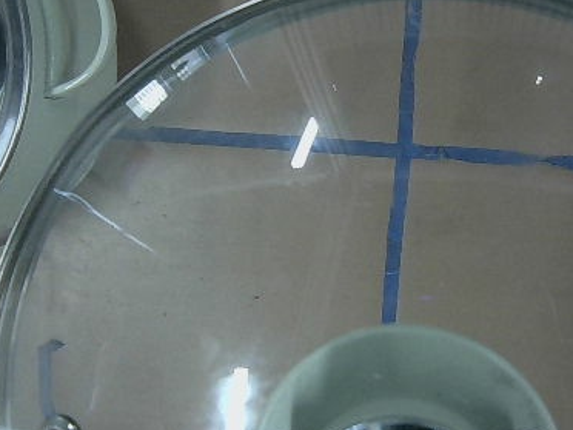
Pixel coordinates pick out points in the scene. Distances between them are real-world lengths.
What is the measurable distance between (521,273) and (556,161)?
3.11 inches

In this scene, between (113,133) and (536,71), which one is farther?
(536,71)

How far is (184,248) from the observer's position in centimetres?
46.7

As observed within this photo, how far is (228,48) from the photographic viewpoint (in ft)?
0.656

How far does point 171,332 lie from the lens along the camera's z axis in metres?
0.422

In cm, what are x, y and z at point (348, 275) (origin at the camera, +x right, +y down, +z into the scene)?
(4.2, 4.1, 48.4)

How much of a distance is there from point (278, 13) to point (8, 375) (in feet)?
0.418

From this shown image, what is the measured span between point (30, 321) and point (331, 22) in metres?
0.123

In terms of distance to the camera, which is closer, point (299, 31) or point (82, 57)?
point (299, 31)

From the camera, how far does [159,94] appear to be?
202 mm

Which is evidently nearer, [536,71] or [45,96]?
[45,96]

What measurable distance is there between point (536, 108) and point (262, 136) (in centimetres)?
17.7

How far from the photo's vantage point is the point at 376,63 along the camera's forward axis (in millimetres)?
457

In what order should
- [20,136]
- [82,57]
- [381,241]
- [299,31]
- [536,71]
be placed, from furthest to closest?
[381,241] > [536,71] > [82,57] > [20,136] > [299,31]

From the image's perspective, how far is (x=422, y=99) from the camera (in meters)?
0.458

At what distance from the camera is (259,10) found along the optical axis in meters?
0.192

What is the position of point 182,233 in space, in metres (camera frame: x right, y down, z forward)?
(-0.067, 0.012, 0.470)

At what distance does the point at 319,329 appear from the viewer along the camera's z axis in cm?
48.9

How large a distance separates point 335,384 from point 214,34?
99mm

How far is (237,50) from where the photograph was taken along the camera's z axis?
202 millimetres

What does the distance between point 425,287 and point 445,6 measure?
1.015 ft

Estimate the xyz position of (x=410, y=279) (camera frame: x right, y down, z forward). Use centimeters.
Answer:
(8.4, 4.4, 48.2)

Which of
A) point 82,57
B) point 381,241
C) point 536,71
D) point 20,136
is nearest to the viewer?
point 20,136
